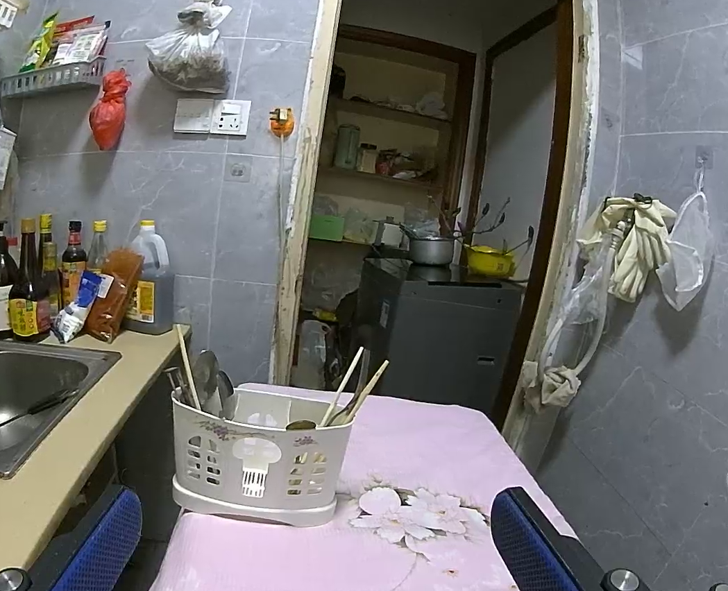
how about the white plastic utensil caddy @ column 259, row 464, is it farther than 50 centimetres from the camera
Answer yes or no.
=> no
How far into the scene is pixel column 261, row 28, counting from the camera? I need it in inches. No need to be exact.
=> approximately 33 inches
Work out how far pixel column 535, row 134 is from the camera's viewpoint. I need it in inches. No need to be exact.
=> approximately 61 inches
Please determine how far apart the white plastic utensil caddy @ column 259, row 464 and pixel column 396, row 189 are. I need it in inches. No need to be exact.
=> approximately 83 inches
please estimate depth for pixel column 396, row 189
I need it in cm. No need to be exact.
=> approximately 232 centimetres
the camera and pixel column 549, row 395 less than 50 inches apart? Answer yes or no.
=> yes
